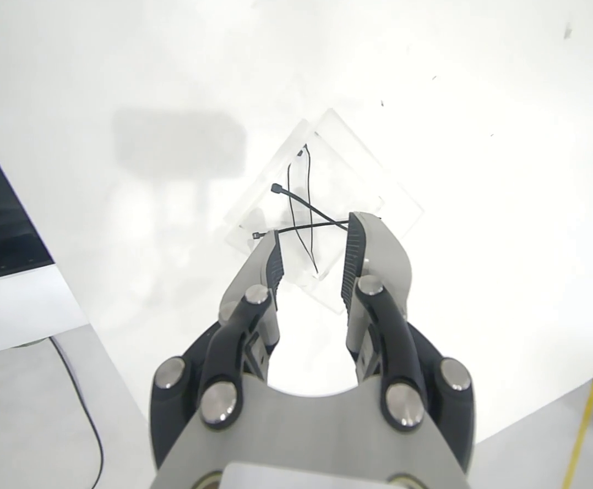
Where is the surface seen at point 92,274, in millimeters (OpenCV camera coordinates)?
(-129, 18, 169)

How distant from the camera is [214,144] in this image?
0.518 feet

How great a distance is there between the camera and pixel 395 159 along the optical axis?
0.604 ft

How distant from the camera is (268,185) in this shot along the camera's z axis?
0.172m

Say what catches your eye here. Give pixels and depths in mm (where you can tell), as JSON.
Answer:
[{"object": "zip ties", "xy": [297, 228]}, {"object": "tray", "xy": [385, 198], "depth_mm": 193}, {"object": "desk", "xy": [105, 40], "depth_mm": 132}]

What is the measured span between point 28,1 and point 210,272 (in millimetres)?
168

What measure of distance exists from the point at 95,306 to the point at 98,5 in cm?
17.3

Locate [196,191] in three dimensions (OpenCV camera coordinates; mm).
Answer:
(-65, -36, 165)

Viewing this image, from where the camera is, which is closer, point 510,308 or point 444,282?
point 444,282

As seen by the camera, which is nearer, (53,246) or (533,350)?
(53,246)

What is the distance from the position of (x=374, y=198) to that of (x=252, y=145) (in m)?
0.101

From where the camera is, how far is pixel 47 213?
0.504 feet

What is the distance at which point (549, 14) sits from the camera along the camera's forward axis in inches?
6.70

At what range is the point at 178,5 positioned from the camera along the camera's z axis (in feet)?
0.433

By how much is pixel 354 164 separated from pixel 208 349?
6.10 inches

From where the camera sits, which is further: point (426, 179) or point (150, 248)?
point (426, 179)

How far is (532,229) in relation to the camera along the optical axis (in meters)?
0.237

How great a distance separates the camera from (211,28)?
13.8 centimetres
